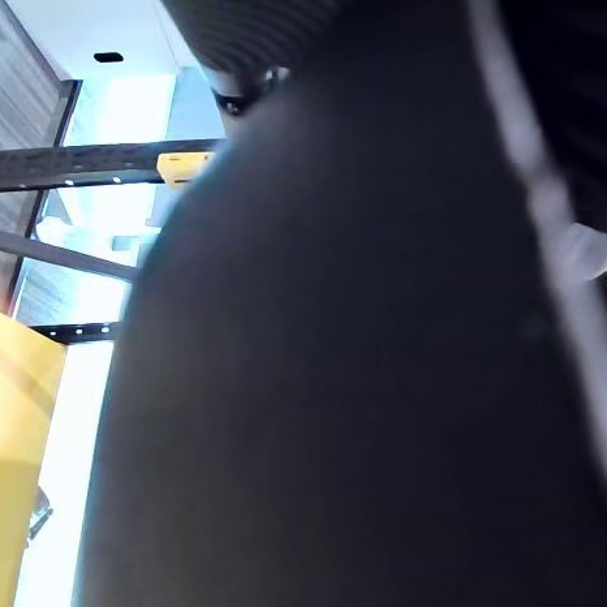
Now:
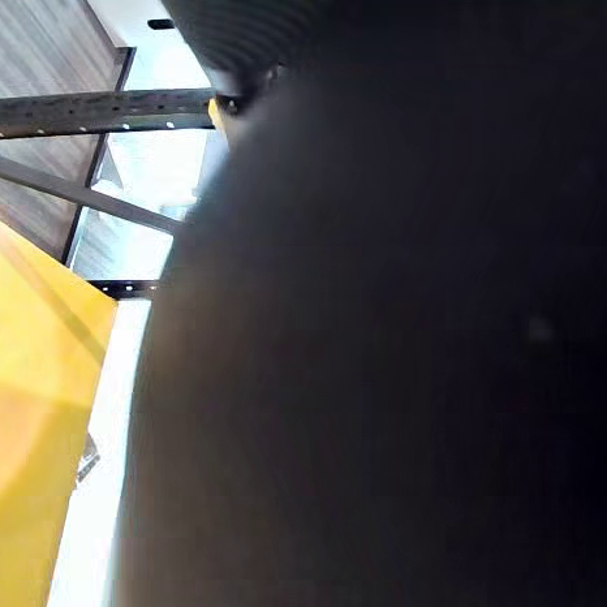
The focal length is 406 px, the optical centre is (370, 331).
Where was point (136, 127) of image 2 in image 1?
[79, 182]
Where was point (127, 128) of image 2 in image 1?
[69, 184]
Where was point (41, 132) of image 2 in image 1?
out of view
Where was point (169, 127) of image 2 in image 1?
[116, 181]
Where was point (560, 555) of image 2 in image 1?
out of view
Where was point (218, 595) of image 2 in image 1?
out of view
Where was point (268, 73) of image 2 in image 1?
on the gripper
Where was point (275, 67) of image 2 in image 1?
on the gripper
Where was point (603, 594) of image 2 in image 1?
out of view
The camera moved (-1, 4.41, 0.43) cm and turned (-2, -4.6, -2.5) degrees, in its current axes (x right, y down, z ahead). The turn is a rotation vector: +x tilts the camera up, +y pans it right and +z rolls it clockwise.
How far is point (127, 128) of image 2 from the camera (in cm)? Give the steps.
Same point in image 1: (69, 184)
Lens distortion: small
Without the rotation = (69, 184) rotated by (2, 4.6, 2.5) degrees = (120, 164)
Shift in y = 164 - 128 = 36 px
Pixels from centre = 164 - 331 = -167 px
Depth = (focal length × move down - pixels from centre × move ahead) / shift = (406 × 4.41 - (-167) × 0.43) / 36 = (1790.46 - (-71.81)) / 36 = 1862.27 / 36 = 51.7 cm
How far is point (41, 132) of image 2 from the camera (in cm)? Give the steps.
Same point in image 1: out of view, so can't triangulate
Depth ≈ 51.5 cm
